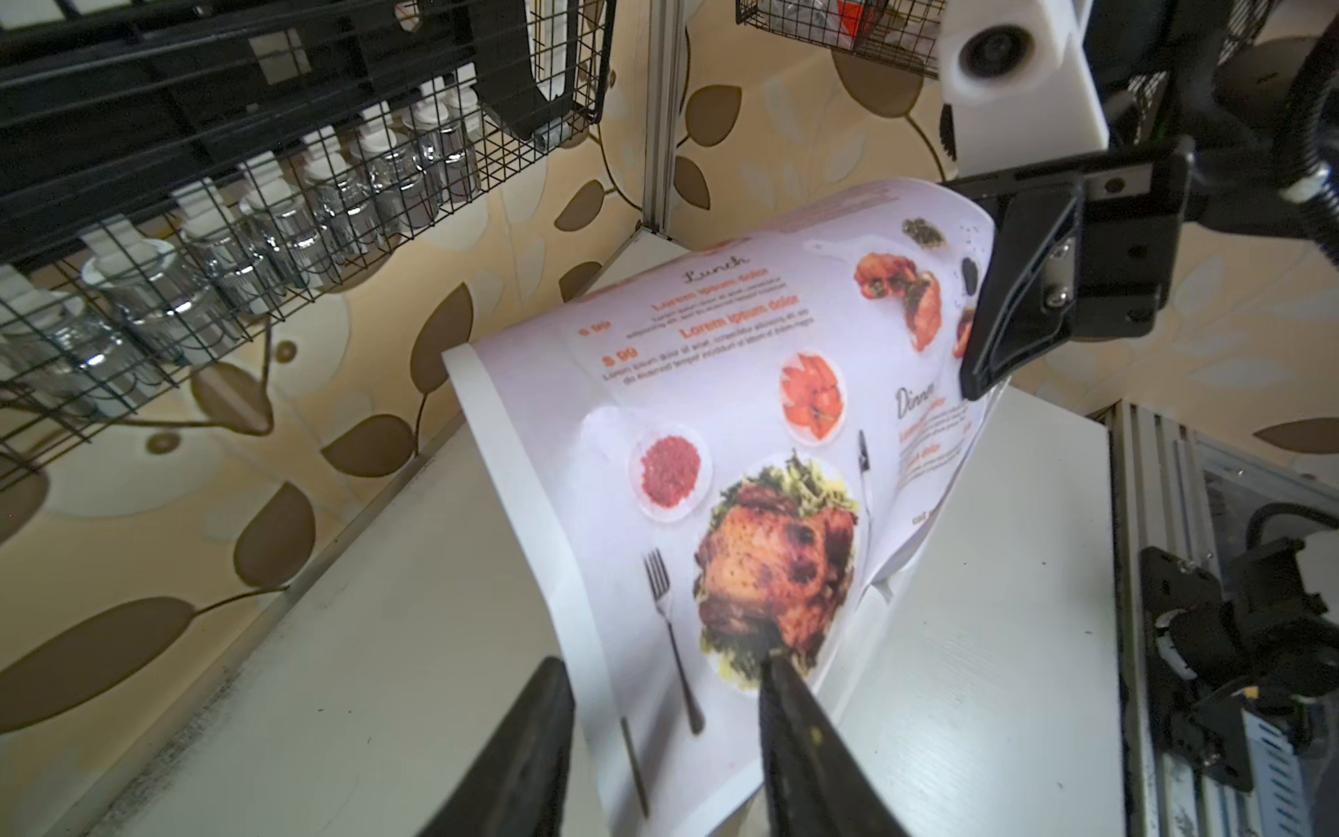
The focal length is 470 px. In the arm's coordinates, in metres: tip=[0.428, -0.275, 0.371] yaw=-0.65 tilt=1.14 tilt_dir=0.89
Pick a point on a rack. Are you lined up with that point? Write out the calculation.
Rack: pixel (234, 146)
Where the gripper would land if lowered straight down: (668, 685)
Error right in the picture ~ -0.147 m
Error up in the picture ~ 0.144 m
Picture right, in the arm's axes = (cos(yaw), sin(yaw)) = (cos(-0.65), sin(-0.65)) = (0.796, -0.605)
Picture up, in the arm's axes = (-sin(yaw), cos(yaw)) = (0.605, 0.796)
Move = error right * picture right + error up * picture up = -0.147 * (0.796, -0.605) + 0.144 * (0.605, 0.796) = (-0.030, 0.204) m
New position = tip + move = (0.428, -0.275) + (-0.030, 0.204) = (0.398, -0.071) m
Distance to move = sqrt((-0.030)**2 + 0.204**2) = 0.206 m
Lined up (within 0.02 m)? 0.206 >= 0.02, so no
